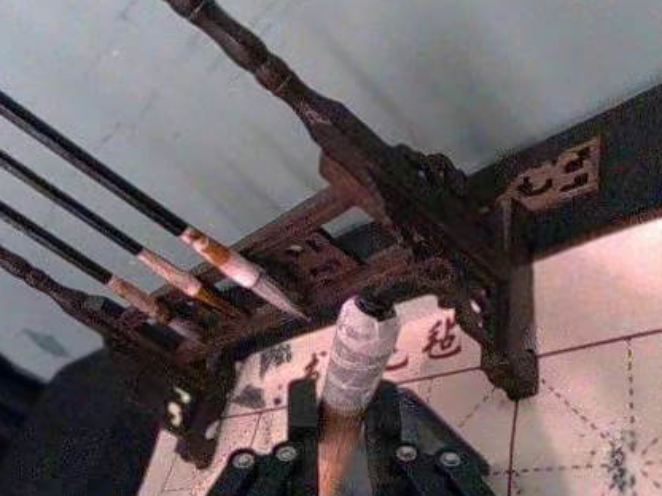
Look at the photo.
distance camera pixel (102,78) roughly 16.3 inches
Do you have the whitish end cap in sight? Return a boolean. true
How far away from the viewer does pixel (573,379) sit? roughly 10.1 inches
